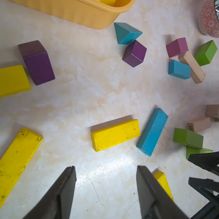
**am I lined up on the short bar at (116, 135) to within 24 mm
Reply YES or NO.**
NO

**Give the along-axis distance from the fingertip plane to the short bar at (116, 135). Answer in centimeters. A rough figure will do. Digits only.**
10

